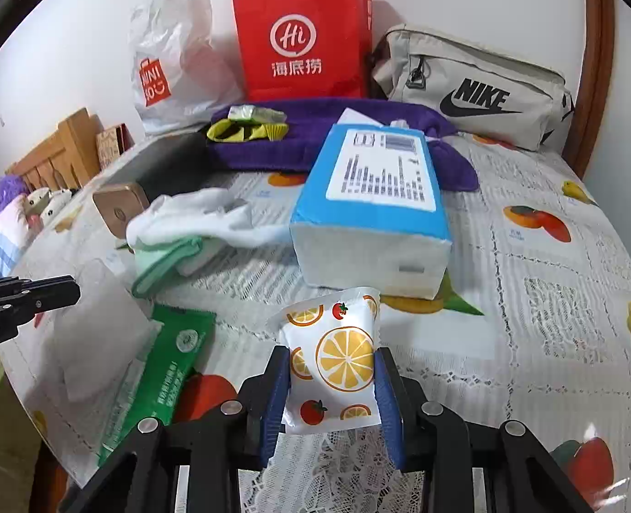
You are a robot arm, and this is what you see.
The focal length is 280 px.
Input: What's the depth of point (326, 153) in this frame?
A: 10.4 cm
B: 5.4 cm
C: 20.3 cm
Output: C
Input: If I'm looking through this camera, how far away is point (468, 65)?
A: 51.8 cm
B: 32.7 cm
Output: B
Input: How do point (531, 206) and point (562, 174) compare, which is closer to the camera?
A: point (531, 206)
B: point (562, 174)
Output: A
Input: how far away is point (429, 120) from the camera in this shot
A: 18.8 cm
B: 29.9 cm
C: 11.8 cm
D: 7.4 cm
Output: B
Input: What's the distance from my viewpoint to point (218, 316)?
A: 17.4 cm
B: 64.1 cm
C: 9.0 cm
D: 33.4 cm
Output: A
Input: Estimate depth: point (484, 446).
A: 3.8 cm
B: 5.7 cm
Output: B
